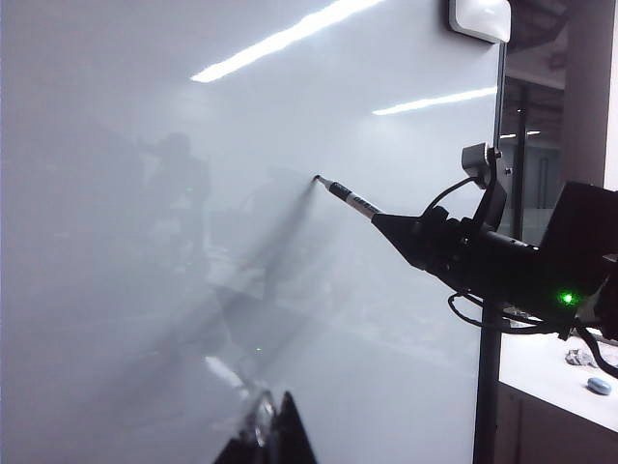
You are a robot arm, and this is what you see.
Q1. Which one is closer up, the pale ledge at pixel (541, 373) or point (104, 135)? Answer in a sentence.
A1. Between the pale ledge at pixel (541, 373) and point (104, 135), the one closer to the camera is point (104, 135).

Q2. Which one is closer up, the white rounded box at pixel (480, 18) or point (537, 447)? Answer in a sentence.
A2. Between the white rounded box at pixel (480, 18) and point (537, 447), the one closer to the camera is the white rounded box at pixel (480, 18).

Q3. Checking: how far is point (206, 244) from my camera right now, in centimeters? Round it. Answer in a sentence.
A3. The z-distance from the camera to point (206, 244) is 47 cm.

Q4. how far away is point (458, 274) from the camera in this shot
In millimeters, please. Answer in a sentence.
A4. Looking through the camera, point (458, 274) is about 381 mm away.

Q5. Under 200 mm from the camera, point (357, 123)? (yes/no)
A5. No.

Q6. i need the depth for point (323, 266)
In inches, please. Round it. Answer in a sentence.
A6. Point (323, 266) appears at a camera distance of 22 in.

